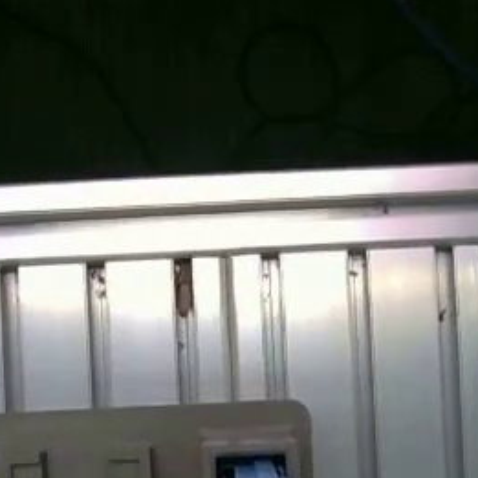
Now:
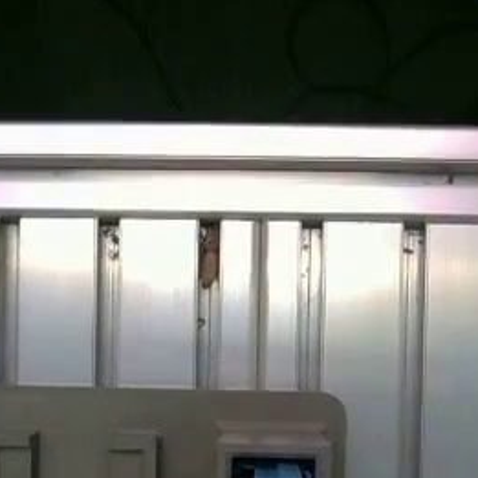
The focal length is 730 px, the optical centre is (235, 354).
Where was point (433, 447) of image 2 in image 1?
[386, 440]
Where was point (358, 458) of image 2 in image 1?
[323, 454]
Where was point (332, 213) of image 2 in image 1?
[286, 246]
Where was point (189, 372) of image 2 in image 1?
[173, 390]
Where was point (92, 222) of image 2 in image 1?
[80, 266]
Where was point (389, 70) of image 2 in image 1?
[338, 98]
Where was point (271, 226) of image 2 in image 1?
[235, 260]
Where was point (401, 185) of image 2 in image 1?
[344, 218]
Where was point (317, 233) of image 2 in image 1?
[275, 263]
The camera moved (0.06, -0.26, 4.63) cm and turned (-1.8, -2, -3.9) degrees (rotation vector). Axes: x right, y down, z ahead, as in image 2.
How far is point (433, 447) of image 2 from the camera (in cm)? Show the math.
Same point in image 1: (386, 440)
Lens distortion: small
With the camera's turn undone = (386, 440) rotated by (1.8, 2, 3.9) degrees = (407, 428)
Shift in x = 407 − 433 = -26 px
Pixels from centre = 407 − 235 = 172 px
Depth = (focal length × move right − pixels from centre × move ahead) / shift = (730 × 0.06 − 172 × 4.63) / (-26) = (43.8 − 796.36) / (-26) = -752.56 / (-26) = 28.9 cm
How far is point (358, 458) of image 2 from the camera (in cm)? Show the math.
Same point in image 1: (323, 454)
Lens distortion: small
With the camera's turn undone = (323, 454) rotated by (1.8, 2, 3.9) degrees = (342, 438)
Shift in y = 438 − 458 = -20 px
Pixels from centre = 438 − 354 = 84 px
Depth = (focal length × move down − pixels from centre × move ahead) / shift = (730 × (-0.26) − 84 × 4.63) / (-20) = (-189.8 − 388.92) / (-20) = -578.72 / (-20) = 28.9 cm
